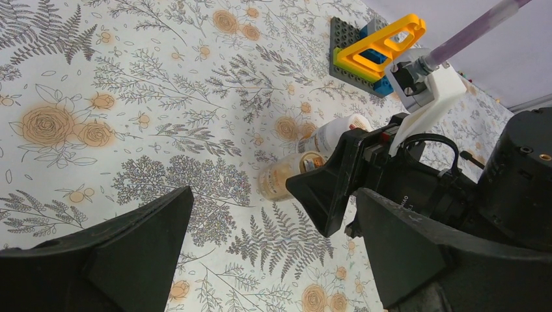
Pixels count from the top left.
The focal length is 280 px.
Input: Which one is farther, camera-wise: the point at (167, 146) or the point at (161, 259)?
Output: point at (167, 146)
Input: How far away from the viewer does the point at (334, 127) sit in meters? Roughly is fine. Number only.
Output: 0.34
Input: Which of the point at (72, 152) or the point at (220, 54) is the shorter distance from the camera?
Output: point at (72, 152)
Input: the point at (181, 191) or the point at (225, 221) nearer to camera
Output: point at (181, 191)
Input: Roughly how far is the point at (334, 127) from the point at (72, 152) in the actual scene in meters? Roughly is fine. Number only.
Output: 0.29
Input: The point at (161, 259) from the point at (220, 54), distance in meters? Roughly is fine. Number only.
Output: 0.34
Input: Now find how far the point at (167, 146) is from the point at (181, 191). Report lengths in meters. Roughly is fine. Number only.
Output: 0.21
